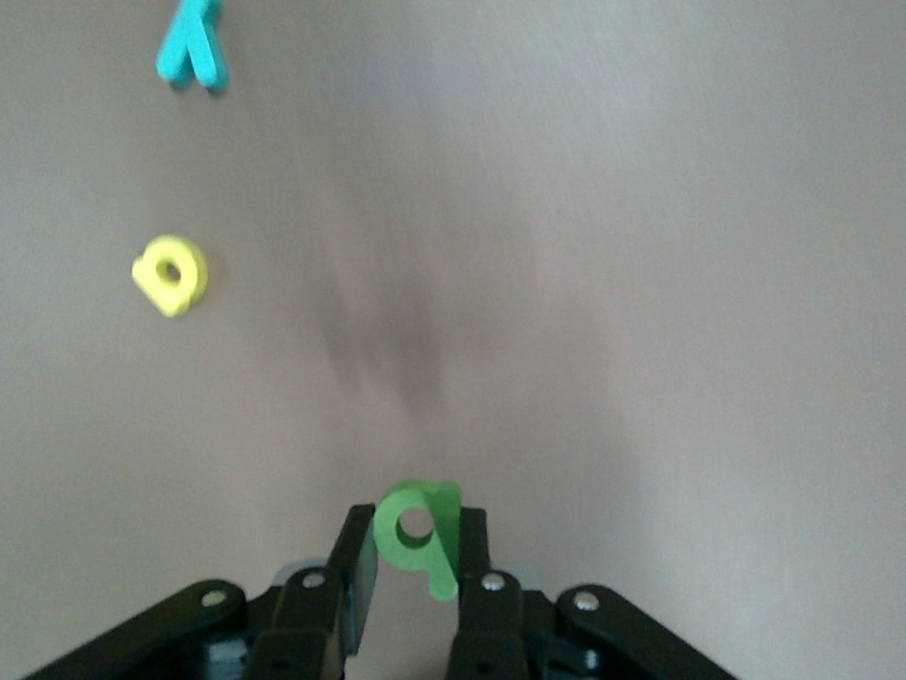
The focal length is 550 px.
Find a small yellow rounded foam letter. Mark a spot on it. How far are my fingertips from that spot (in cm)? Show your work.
Where the fingertips would meet: at (420, 541), depth ~ 16.4 cm
Small yellow rounded foam letter: at (171, 269), depth ~ 21.9 cm
Ahead = object depth - fingertip depth = 21.9 - 16.4 = 5.5 cm
Right of the fingertips ~ -10.4 cm
Down from the fingertips ~ -8.9 cm
Straight-line distance = sqrt(ahead**2 + right**2 + down**2) = sqrt(5.5**2 + (-10.4)**2 + (-8.9)**2) = 14.8 cm
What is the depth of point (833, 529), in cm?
20.0
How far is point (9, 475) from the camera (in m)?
0.251
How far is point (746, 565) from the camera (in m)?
0.208
